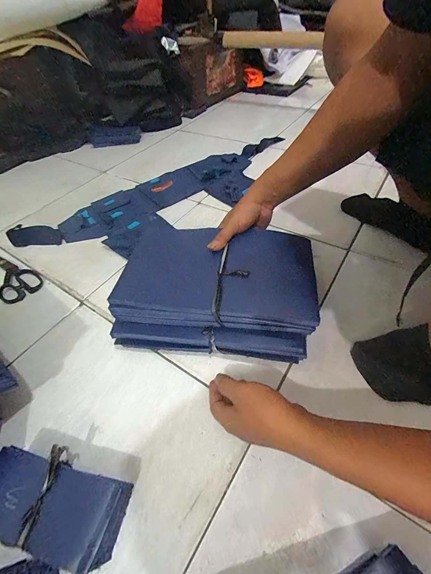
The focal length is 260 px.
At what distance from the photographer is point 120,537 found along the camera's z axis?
29.5 centimetres

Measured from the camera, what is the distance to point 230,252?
0.433 metres

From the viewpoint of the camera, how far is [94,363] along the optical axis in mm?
432

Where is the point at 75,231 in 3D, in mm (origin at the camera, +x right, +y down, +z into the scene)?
(-348, -139, 652)

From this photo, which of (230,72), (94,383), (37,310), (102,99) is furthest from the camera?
(230,72)

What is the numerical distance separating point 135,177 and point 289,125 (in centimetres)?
65.7

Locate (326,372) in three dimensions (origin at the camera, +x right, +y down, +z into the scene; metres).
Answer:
(0.170, 0.132, 0.403)

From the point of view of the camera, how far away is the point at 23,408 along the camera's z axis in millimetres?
395

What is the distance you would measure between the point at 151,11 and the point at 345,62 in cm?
95.5

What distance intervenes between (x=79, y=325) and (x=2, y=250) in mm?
327

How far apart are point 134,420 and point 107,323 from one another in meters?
0.183

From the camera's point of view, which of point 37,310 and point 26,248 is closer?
point 37,310

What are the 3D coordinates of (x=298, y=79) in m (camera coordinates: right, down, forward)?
(0.409, -1.024, 1.294)

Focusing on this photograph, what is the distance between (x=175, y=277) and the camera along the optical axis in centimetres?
43.2

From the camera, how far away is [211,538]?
0.958 feet

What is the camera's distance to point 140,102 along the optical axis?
1.035m

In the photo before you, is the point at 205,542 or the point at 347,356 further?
the point at 347,356

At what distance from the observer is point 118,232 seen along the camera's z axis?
0.649 metres

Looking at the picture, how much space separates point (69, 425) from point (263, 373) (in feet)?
0.958

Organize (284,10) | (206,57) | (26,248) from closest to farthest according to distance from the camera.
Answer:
(26,248)
(206,57)
(284,10)

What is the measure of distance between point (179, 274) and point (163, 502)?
1.000 feet

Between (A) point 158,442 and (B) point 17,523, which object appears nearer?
(B) point 17,523

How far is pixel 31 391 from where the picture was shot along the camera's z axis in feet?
1.342
